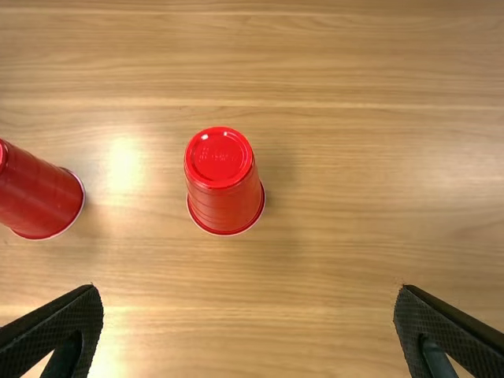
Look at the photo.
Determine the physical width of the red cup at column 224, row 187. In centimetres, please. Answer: That'd be about 6.9 centimetres.
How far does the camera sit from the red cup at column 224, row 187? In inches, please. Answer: Looks like 10.5 inches.
